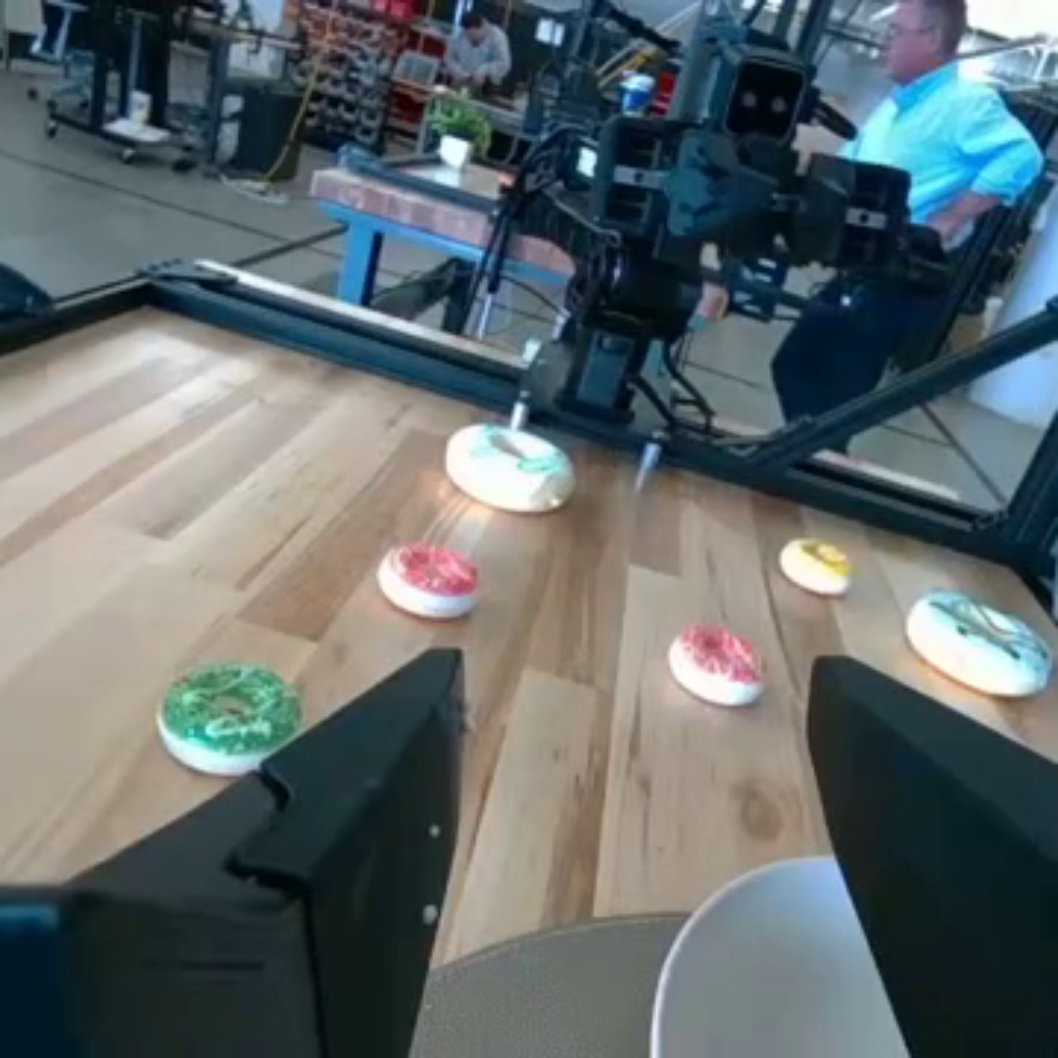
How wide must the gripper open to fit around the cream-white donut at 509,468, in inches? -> 3.3 inches
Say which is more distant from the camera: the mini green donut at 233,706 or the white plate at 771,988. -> The mini green donut
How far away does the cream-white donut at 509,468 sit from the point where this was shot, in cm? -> 60.2 centimetres
